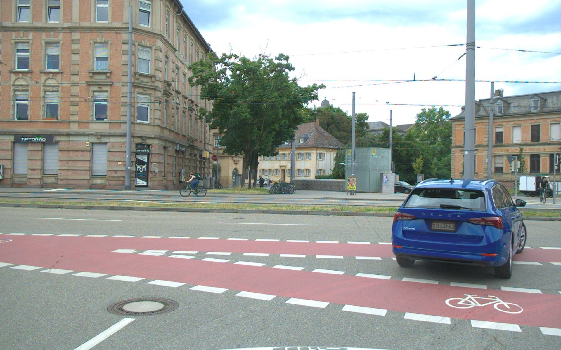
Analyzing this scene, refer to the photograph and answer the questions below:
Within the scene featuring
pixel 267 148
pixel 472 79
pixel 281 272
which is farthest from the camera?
pixel 267 148

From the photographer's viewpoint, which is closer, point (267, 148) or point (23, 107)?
point (23, 107)

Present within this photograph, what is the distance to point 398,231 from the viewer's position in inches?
279

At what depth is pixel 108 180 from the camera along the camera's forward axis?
35210 millimetres

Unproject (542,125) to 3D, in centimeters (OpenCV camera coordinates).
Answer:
(3708, -644, 6801)

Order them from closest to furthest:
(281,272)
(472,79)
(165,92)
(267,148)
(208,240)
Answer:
(281,272) → (208,240) → (472,79) → (165,92) → (267,148)

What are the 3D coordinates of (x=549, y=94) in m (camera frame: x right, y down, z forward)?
(39.23, -11.06, 69.90)

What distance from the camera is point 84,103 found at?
35.4m

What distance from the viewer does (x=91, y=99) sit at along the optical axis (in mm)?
35250

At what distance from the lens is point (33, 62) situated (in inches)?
1392

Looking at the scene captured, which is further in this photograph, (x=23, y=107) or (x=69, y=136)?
(x=23, y=107)

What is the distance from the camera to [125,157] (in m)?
35.1

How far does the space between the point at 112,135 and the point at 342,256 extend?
98.3ft

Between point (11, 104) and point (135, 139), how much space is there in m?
9.65

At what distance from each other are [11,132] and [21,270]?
108 feet

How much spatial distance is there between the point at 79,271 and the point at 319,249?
4.53 meters

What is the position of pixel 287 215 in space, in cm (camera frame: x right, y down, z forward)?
(10, 143, 1606)

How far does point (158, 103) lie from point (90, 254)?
2954 cm

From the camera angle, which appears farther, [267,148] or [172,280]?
[267,148]

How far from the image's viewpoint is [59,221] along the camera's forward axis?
47.4 ft

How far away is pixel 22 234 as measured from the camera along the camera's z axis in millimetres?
11707

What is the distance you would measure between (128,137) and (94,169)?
384 centimetres

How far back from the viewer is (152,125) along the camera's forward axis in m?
36.4
